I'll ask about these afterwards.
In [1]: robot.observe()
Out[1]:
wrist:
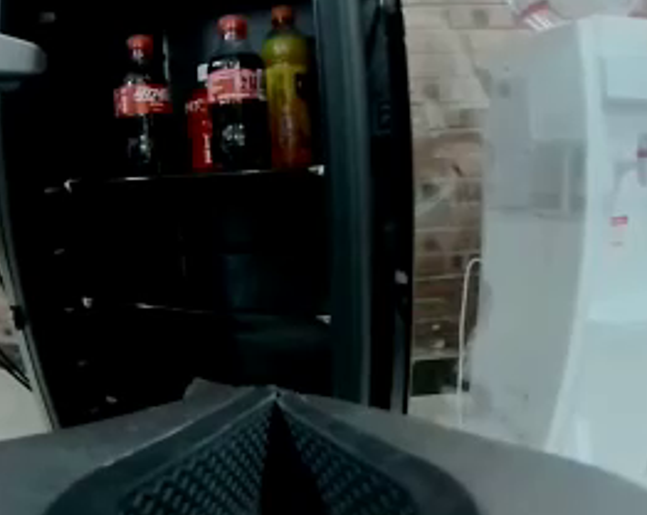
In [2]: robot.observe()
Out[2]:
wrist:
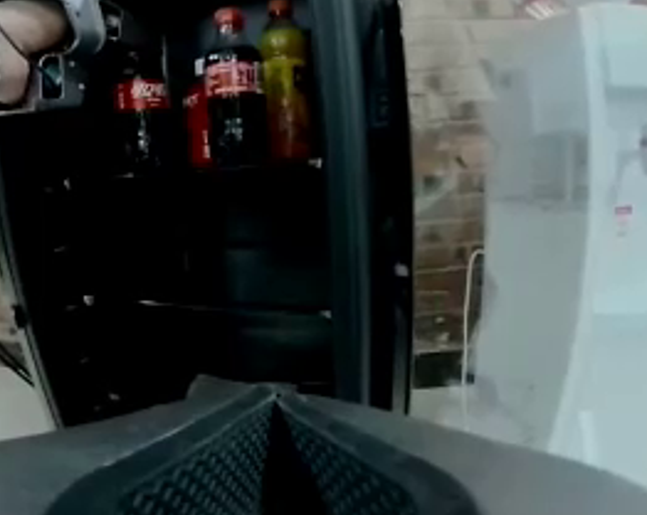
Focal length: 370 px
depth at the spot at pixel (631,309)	479 millimetres
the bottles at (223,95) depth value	324 millimetres
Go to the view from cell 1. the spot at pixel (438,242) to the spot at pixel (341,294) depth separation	789 millimetres
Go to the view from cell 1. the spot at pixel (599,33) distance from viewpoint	373 millimetres
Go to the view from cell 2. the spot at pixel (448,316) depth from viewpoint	1034 millimetres
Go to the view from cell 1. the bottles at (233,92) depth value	326 millimetres
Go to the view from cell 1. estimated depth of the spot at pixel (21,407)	1006 millimetres
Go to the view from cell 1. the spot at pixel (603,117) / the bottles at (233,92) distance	464 millimetres
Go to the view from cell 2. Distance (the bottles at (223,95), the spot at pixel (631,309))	622 millimetres
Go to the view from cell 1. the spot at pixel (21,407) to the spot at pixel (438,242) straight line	1432 millimetres
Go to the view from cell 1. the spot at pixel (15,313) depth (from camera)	321 millimetres
